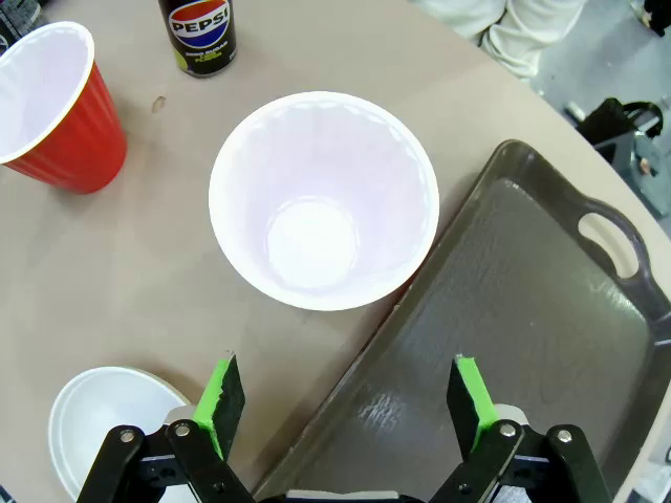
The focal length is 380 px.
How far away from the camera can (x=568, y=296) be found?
0.895 feet

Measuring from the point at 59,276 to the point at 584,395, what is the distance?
425mm

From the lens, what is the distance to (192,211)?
9.63 inches

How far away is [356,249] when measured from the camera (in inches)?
9.32

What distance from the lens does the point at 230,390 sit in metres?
0.121

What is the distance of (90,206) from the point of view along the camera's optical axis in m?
0.234

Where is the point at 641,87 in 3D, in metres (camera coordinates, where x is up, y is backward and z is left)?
(0.847, -1.307, -1.477)

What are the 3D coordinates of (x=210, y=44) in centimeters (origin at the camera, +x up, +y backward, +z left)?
(15.1, -22.7, 9.2)

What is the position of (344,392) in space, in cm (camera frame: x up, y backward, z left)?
(-8.5, -23.4, -0.2)

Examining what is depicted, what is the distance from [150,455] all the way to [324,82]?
27.2 cm

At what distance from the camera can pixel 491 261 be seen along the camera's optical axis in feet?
0.878

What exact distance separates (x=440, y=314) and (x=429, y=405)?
0.063m

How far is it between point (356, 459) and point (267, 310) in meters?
0.118

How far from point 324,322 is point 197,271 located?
0.090 meters

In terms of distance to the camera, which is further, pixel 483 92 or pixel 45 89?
pixel 483 92

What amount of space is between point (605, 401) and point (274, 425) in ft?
0.921

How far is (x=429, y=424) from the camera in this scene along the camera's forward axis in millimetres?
242

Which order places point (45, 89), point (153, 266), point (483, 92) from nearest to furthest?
point (45, 89)
point (153, 266)
point (483, 92)

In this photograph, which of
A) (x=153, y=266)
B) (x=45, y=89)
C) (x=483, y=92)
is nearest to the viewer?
(x=45, y=89)

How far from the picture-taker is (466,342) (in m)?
0.255

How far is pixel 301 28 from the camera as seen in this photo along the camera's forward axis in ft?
0.920

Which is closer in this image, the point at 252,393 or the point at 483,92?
the point at 252,393
